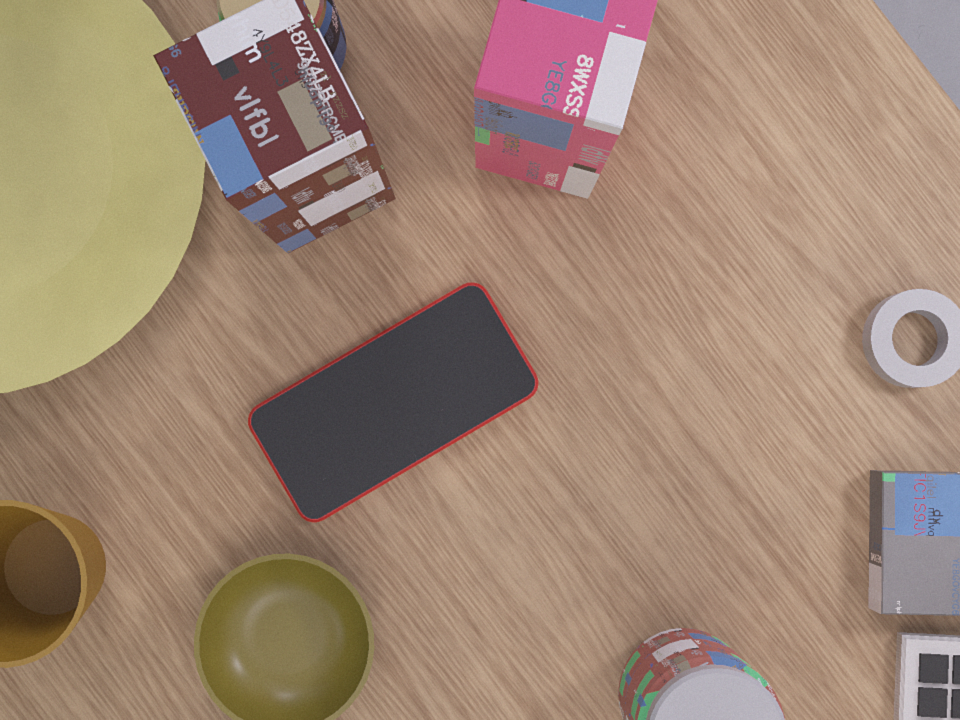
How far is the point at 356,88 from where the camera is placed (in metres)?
0.84

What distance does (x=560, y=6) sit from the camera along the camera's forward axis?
2.087 feet

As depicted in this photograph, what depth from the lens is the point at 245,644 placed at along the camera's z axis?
823mm

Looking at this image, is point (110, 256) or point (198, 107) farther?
point (110, 256)

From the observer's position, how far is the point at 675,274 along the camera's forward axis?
2.740 feet

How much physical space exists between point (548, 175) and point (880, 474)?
0.25 metres

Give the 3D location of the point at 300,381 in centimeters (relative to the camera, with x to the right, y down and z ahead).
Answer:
(-10.3, 1.2, 82.5)

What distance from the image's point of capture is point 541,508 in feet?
2.72

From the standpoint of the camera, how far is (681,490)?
32.68 inches

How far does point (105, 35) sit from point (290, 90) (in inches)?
9.70

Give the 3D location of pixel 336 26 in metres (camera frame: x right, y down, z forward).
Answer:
(-0.078, -0.181, 0.780)

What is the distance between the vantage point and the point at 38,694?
82.5cm

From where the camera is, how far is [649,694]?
2.368 ft

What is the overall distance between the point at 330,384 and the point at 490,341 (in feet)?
0.31

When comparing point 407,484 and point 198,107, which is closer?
point 198,107

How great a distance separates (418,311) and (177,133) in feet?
0.56

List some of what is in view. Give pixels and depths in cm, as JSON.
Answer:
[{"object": "phone", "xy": [392, 402], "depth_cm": 82.4}, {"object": "cup", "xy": [43, 579], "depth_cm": 82.4}]
